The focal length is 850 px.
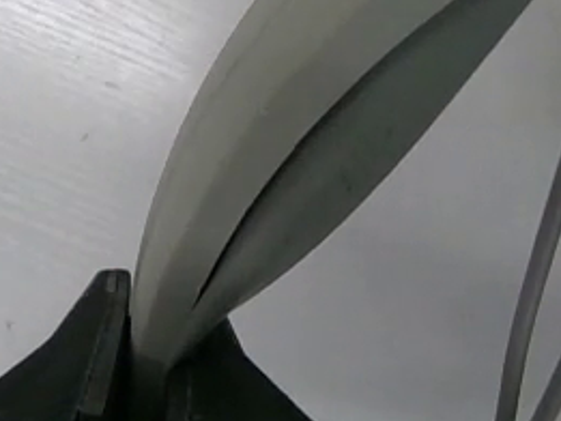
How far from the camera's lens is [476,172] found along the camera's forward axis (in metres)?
0.395

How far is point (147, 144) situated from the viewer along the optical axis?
1.256ft

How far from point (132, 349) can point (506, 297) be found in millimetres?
322

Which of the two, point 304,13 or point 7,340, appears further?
point 7,340

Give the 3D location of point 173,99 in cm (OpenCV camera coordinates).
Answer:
(-4.9, -5.0, 38.1)

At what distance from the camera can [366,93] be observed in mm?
94

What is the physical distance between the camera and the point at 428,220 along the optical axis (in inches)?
15.64

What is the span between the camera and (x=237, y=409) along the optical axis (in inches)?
3.37

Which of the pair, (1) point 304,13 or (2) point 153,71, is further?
(2) point 153,71

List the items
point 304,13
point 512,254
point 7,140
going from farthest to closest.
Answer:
point 512,254, point 7,140, point 304,13

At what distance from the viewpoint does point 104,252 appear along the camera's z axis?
0.389 m

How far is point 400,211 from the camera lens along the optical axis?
396 millimetres

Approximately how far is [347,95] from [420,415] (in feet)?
1.128

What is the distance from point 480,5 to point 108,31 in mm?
304

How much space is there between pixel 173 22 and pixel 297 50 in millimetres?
300

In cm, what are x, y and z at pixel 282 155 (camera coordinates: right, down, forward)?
(0.0, -0.6, 9.1)

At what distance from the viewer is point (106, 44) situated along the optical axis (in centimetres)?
37.5

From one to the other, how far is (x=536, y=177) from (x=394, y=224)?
2.65 inches

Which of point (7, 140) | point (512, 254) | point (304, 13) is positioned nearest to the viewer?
point (304, 13)

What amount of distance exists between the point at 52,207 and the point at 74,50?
7.3 centimetres

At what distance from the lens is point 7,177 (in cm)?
38.1

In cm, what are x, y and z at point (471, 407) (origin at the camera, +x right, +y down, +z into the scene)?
(9.0, 9.3, 41.3)
